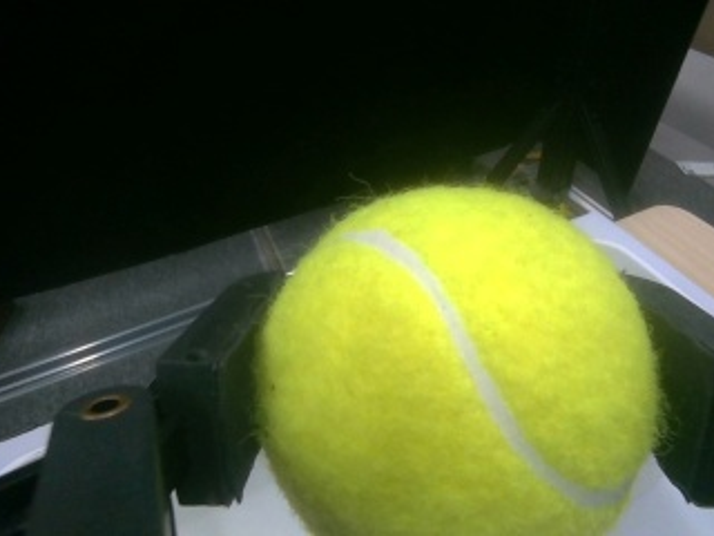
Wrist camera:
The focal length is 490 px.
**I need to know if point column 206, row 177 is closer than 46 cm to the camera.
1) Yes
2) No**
2

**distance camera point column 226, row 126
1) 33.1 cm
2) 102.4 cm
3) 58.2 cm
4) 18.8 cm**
2

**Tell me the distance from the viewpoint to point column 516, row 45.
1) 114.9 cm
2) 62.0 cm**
1

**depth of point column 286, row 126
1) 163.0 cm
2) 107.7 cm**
2

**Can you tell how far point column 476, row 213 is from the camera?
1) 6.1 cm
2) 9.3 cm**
1

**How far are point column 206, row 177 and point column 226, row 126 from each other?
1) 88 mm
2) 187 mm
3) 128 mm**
3

